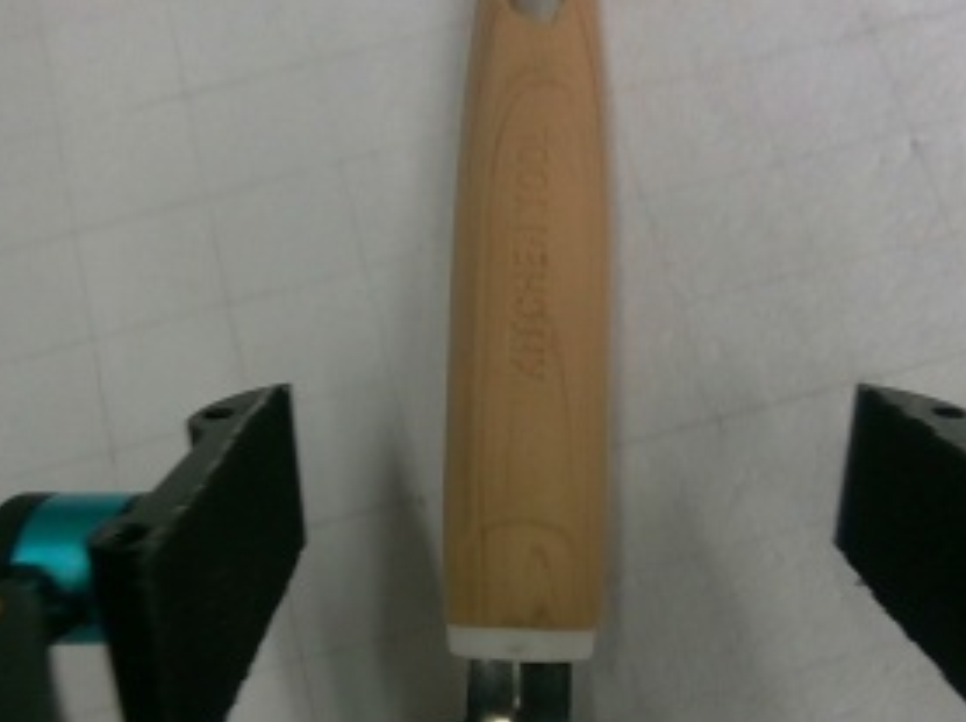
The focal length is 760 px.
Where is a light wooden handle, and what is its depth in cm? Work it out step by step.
Location: (531, 284)
Edge pixels: (453, 320), (610, 323)
Size in pixels = sqrt((610 - 453)^2 + (323 - 320)^2) = 157 px
Actual size ≈ 2.2 cm
Distance = focal length * actual size / size in pixels = 760 * 2.2 / 157 = 10.6 cm
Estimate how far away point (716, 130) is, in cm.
12.8
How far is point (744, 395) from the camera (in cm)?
12.0
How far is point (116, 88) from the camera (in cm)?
13.2
